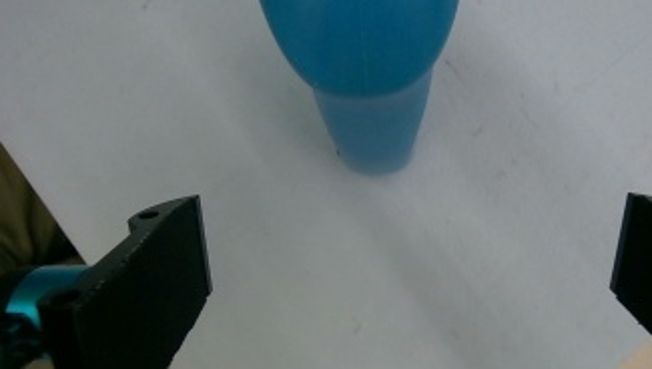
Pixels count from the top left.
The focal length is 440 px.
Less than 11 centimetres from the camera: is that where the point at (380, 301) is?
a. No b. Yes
a
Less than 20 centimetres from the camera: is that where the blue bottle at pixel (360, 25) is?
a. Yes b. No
a
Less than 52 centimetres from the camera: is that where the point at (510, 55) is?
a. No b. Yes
b
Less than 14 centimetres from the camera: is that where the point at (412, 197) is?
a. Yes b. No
b
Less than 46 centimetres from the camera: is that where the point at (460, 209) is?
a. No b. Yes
b
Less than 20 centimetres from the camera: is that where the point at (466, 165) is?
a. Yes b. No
b
